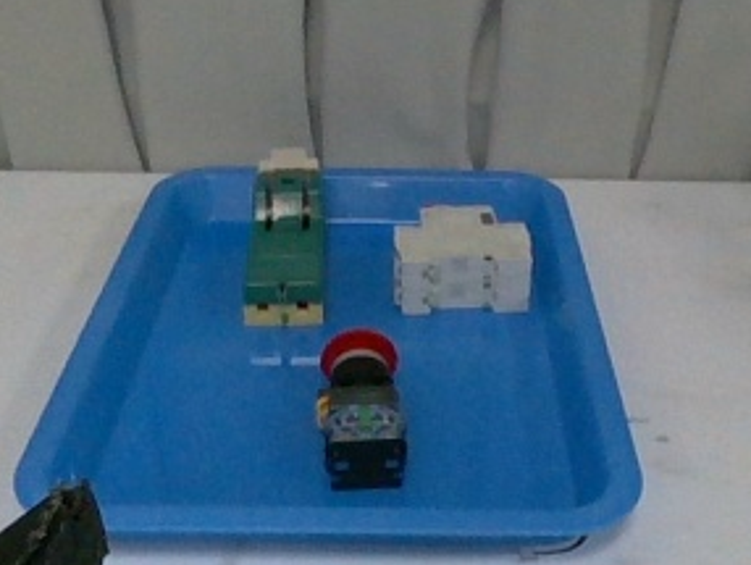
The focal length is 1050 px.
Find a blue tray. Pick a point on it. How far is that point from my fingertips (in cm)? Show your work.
Where the fingertips would meet: pixel (506, 498), depth ≈ 10.2 cm
Blue tray: pixel (179, 408), depth ≈ 52.7 cm
Ahead = object depth − fingertip depth = 52.7 − 10.2 = 42.5 cm
Right of the fingertips ≈ -12.7 cm
Down from the fingertips ≈ 4.4 cm
Straight-line distance = √(ahead² + right² + down²) = √(42.5² + (-12.7)² + 4.4²) = 44.6 cm
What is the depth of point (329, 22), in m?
0.665
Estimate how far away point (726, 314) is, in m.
0.610
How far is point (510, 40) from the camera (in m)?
0.673
